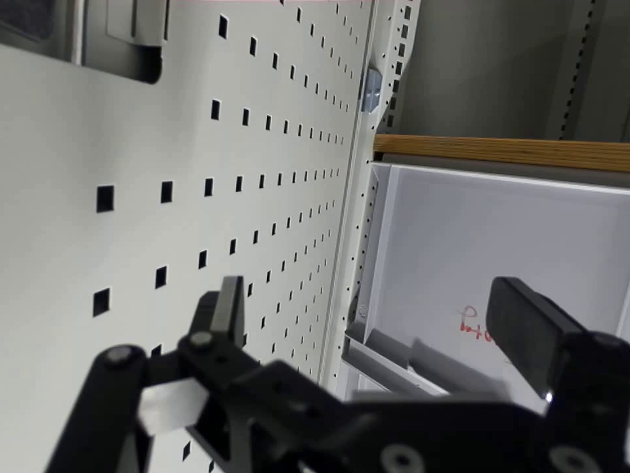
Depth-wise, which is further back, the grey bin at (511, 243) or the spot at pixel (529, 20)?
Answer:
That's the spot at pixel (529, 20).
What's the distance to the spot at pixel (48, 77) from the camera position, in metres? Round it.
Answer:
It's about 0.12 metres away.
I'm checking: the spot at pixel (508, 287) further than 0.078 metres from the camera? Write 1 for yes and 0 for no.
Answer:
1
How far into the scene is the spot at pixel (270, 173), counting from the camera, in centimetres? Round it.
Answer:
The camera is 32 centimetres from the spot at pixel (270, 173).
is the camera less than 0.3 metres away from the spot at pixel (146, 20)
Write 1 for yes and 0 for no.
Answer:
1
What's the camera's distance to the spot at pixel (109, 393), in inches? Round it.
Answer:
It's about 4 inches away.
